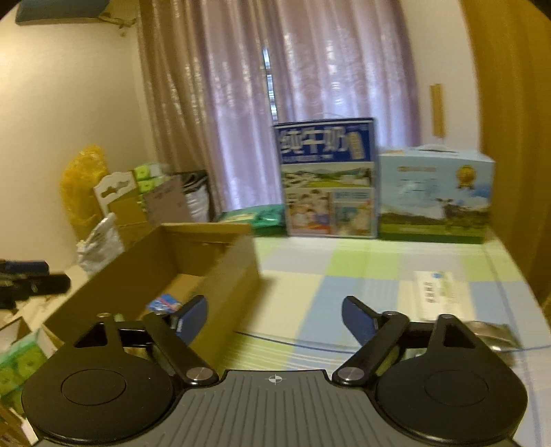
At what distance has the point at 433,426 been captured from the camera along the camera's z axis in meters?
0.034

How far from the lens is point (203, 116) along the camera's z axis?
1530mm

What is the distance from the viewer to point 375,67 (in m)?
1.112

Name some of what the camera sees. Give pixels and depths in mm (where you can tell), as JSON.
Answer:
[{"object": "cardboard box", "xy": [224, 272], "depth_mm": 362}, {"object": "white medicine box", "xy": [441, 294], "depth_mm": 351}, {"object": "crinkled silver-green packet", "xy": [492, 339]}]

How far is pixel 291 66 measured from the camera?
4.097 feet

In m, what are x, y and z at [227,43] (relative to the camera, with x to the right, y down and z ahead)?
(-0.304, -1.242, 1.287)

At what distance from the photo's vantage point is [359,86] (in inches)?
47.29

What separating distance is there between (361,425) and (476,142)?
0.772 m

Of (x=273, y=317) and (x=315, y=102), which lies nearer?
(x=273, y=317)

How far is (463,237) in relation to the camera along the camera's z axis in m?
0.487

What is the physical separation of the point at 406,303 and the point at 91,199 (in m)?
1.581

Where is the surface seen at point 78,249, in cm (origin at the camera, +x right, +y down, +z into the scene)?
(-90.2, 5.7, 92.8)

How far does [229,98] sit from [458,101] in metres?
1.321

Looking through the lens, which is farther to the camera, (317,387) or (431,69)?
(431,69)

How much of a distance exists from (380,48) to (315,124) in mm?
1073

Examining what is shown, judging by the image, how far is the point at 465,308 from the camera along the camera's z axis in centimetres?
33.8

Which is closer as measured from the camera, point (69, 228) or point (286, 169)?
point (286, 169)

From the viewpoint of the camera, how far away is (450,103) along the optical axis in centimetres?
65.2
